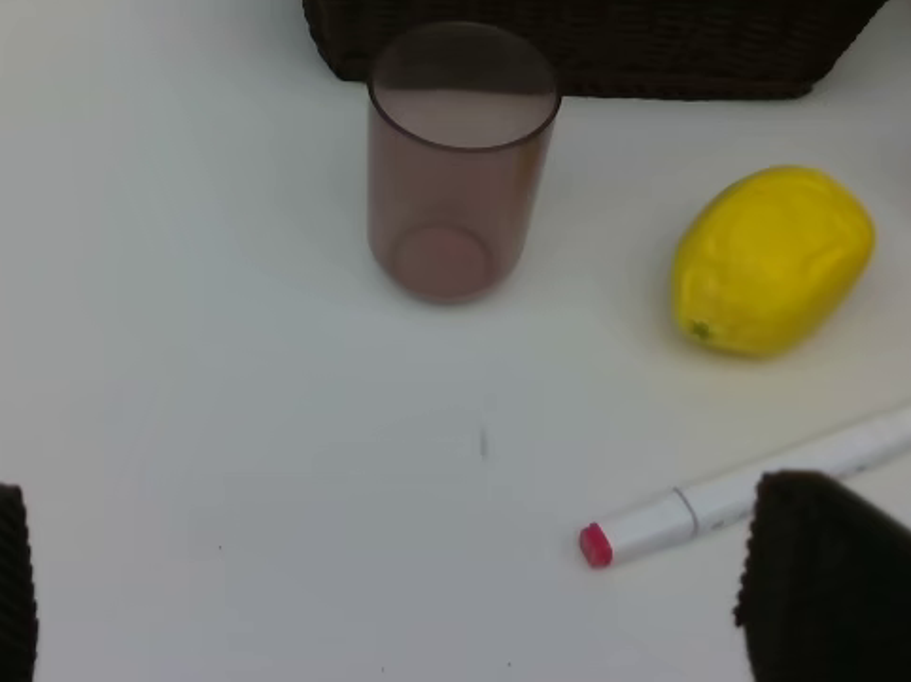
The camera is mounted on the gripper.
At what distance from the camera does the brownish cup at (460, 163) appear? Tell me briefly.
Somewhere near 15.0 in.
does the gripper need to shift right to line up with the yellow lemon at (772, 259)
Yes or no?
yes
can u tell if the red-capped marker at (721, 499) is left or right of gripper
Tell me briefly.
From what I can see, right.
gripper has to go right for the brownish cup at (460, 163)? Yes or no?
yes
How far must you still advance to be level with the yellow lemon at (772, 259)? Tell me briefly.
10.6 in more.
